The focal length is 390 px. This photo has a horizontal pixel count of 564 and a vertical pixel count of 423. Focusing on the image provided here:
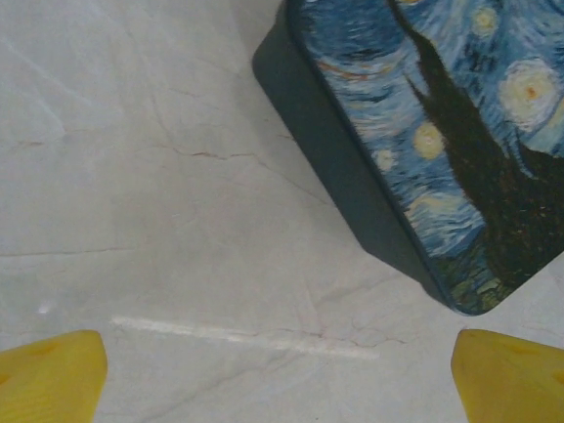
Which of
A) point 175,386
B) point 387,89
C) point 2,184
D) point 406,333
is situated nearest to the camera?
point 387,89

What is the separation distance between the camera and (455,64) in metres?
0.119

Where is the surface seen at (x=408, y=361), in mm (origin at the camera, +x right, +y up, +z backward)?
(73, -87, -223)

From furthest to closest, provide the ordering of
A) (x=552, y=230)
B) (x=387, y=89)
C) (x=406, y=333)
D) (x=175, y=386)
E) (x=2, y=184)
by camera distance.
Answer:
1. (x=406, y=333)
2. (x=175, y=386)
3. (x=2, y=184)
4. (x=552, y=230)
5. (x=387, y=89)

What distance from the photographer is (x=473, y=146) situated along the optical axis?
0.125m

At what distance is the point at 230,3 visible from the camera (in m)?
0.171

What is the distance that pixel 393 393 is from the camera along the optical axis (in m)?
0.224

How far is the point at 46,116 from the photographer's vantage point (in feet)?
0.527

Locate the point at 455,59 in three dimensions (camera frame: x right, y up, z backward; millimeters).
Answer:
(54, 48, -119)

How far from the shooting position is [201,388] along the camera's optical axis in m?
0.196

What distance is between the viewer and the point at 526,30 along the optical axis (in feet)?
0.403

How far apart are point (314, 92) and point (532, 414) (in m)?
0.095

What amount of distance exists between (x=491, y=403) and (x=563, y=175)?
0.095m

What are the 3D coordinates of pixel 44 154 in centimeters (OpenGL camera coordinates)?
(-10.3, 2.5, -16.3)

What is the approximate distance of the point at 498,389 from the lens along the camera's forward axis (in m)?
0.077

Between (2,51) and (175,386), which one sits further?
(175,386)

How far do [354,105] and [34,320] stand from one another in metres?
0.168

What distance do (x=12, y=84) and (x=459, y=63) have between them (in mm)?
172

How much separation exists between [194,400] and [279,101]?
0.154 metres

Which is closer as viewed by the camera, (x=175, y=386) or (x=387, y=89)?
(x=387, y=89)

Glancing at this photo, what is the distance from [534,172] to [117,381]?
200 millimetres

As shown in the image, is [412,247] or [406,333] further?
[406,333]

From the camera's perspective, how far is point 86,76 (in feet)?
0.531
